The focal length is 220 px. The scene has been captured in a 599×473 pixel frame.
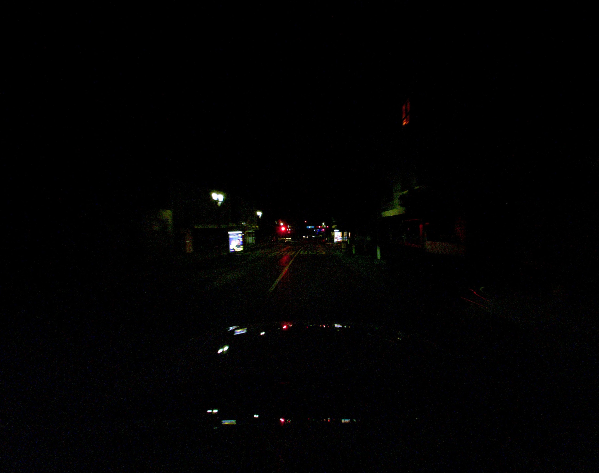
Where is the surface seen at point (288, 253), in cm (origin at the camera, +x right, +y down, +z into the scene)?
(-145, 169, 2157)

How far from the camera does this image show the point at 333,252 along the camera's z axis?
1841 cm

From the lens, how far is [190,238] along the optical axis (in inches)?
990

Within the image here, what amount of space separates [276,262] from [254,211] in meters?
39.8

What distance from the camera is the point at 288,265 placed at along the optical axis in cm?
1196

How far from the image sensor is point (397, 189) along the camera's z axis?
64.3ft

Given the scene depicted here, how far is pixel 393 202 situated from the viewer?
67.6 ft

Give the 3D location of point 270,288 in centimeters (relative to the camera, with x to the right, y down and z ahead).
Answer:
(-100, 160, 683)

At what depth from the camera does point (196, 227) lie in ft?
84.1

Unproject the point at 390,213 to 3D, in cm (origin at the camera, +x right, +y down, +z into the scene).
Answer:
(701, -172, 1809)

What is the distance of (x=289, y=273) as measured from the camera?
9398mm

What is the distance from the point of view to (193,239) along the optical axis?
26.0 meters

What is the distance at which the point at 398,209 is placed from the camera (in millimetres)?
16424

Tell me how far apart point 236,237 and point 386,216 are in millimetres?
13443
